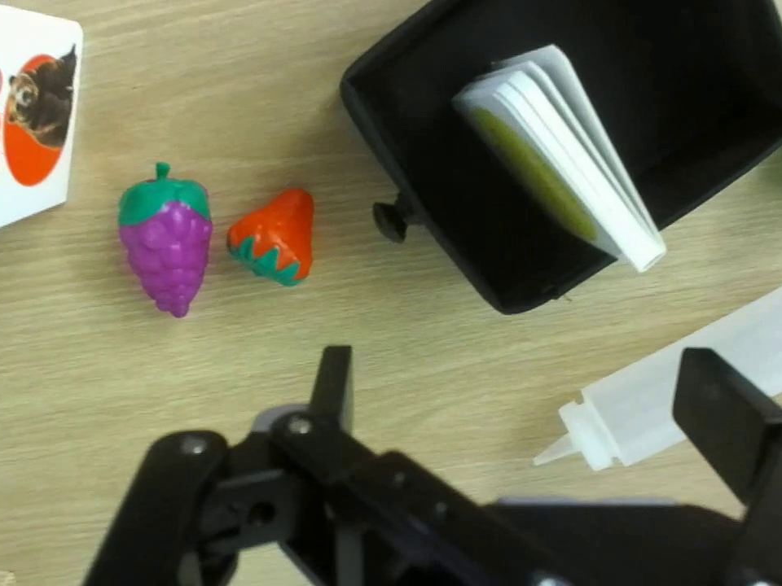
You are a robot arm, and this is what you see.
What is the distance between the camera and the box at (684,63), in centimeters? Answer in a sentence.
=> The camera sees the box at (684,63) at a depth of 31.1 cm.
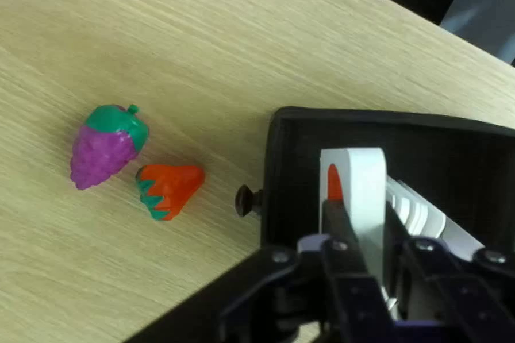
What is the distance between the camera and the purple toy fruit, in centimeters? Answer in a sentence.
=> The camera sees the purple toy fruit at a depth of 29.3 cm.
